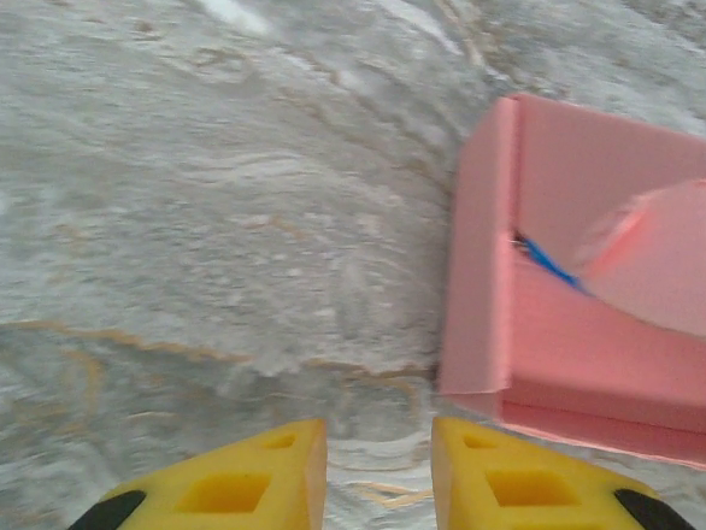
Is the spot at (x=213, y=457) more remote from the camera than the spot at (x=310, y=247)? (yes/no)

no

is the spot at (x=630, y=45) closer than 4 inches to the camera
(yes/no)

no

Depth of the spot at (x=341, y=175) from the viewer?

~7.3 inches

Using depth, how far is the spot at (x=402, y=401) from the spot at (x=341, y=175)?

~3.5 inches

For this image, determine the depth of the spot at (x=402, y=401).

~6.6 inches

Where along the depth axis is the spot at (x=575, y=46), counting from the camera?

~9.3 inches

